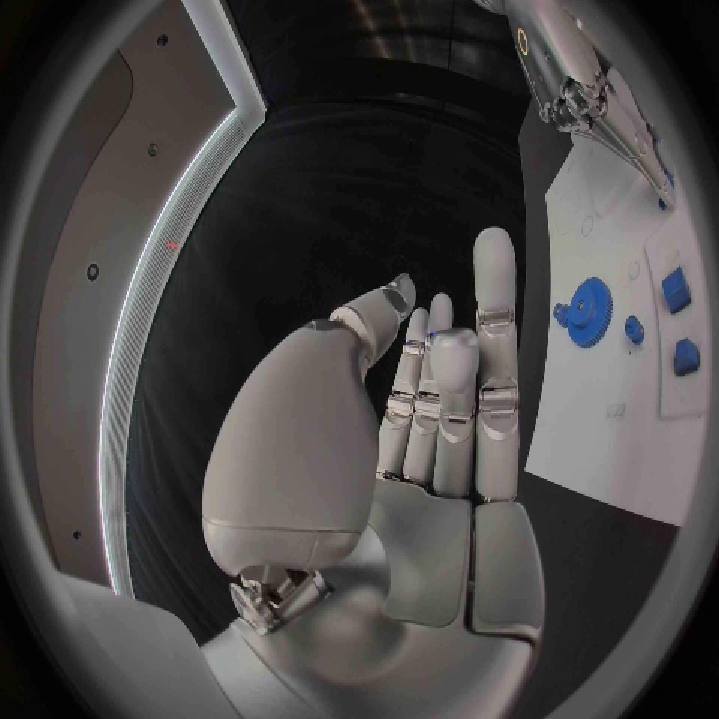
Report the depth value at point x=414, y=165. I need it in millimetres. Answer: about 659 millimetres
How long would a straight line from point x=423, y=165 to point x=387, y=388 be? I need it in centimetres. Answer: about 70.6 centimetres
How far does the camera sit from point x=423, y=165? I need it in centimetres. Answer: about 65.3 centimetres
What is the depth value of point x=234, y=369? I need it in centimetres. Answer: about 66.4 centimetres
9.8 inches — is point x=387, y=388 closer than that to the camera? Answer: no
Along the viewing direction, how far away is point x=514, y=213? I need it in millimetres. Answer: about 561 millimetres
